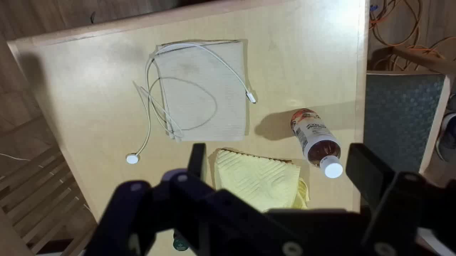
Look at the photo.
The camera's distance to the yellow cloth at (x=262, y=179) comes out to 25 inches.
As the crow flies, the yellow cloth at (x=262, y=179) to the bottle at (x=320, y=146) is 9 inches.
